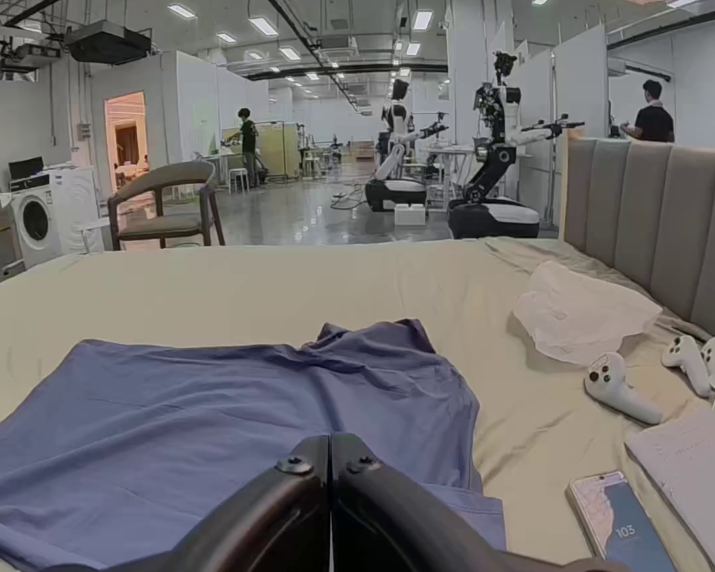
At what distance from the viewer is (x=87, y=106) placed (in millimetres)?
6239

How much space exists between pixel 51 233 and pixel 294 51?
6.842 m

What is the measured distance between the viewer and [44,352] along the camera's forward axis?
55.3 cm

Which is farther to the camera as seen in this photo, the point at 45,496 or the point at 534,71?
the point at 534,71

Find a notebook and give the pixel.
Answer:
(706, 480)

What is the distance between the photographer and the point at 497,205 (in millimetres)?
2714

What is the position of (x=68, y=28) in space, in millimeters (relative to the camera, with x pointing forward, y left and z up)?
(4782, 5664, 5096)

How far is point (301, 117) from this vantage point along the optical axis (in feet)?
24.563

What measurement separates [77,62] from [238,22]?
3696mm

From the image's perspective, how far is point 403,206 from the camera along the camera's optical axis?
12.316 ft

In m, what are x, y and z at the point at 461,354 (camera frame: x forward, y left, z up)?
(0.582, -0.166, -0.108)

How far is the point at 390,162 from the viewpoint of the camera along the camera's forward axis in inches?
167.25

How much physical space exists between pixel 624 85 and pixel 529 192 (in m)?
6.456

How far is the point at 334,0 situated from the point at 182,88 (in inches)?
152.93

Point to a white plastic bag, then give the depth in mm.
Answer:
(578, 314), 565 mm

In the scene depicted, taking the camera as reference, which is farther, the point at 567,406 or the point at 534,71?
the point at 534,71

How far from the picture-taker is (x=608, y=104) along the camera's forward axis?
2170mm

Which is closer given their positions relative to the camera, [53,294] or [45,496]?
[45,496]

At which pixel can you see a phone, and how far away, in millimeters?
(621, 531), 252 millimeters

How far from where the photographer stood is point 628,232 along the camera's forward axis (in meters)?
0.803
